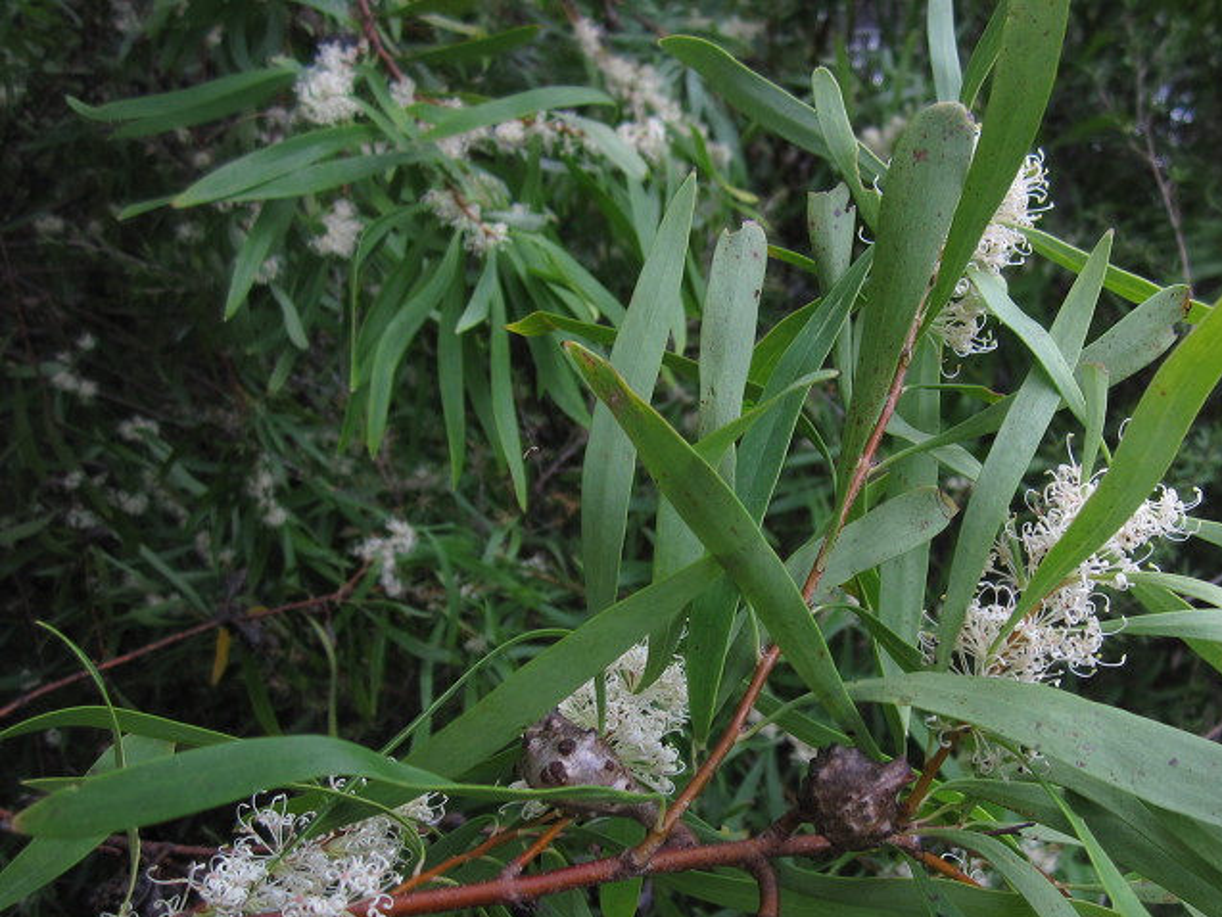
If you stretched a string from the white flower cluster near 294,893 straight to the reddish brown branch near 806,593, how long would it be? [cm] Measured in 3D, the distance from the white flower cluster near 294,893 to the reddish brown branch near 806,593 is 9.6 cm.
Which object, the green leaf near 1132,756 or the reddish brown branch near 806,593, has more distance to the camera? Checking the green leaf near 1132,756 against the reddish brown branch near 806,593, the farther from the camera turns out to be the reddish brown branch.
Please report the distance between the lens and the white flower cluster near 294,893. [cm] The range from the camera to the white flower cluster near 294,893 is 24.2 cm.
